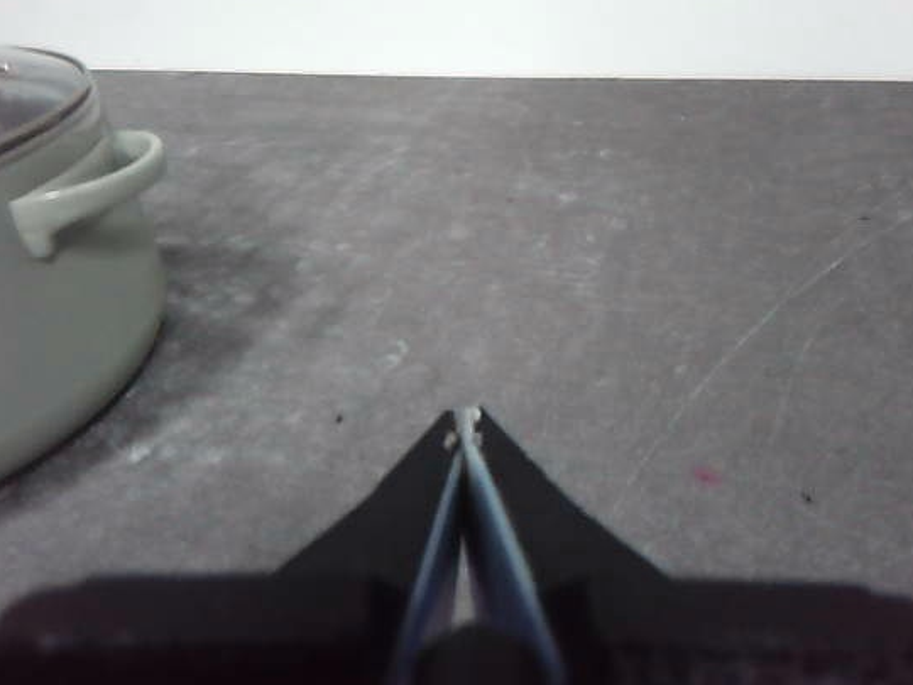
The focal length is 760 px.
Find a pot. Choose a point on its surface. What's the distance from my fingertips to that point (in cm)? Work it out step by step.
Where the fingertips would meet: pixel (464, 429), depth ≈ 13.4 cm
Pot: pixel (39, 293), depth ≈ 29.2 cm
Forward = object depth − fingertip depth = 29.2 − 13.4 = 15.8 cm
Right of the fingertips ≈ -16.2 cm
Down from the fingertips ≈ -2.2 cm
Distance = √(forward² + right² + down²) = √(15.8² + (-16.2)² + (-2.2)²) = 22.7 cm
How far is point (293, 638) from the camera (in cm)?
5.2
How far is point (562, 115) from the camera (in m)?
0.668
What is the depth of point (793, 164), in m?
0.546
